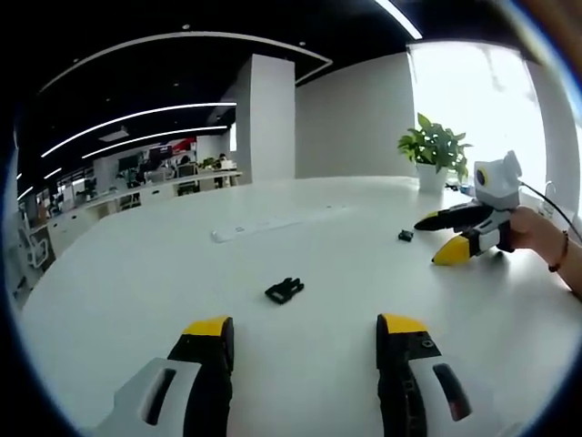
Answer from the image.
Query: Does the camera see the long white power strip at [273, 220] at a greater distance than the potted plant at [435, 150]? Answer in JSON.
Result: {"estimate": false}
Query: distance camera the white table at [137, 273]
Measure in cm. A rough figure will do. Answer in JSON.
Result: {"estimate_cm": 15}
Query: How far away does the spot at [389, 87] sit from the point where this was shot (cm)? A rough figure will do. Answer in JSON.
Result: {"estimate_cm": 174}
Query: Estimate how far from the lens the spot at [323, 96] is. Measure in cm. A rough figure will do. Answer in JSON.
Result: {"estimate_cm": 259}
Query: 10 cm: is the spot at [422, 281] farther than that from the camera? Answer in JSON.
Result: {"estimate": true}
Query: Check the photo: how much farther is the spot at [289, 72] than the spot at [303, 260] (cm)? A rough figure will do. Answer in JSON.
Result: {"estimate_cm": 184}
